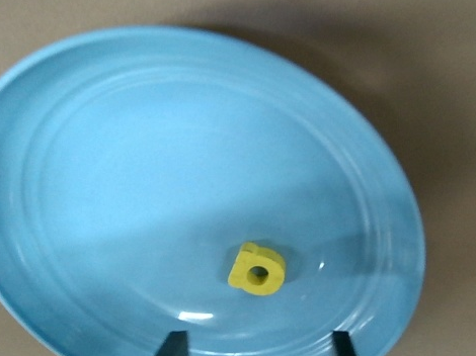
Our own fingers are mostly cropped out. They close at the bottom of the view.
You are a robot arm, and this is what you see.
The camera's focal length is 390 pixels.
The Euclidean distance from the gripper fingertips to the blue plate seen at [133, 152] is 3.9 inches.
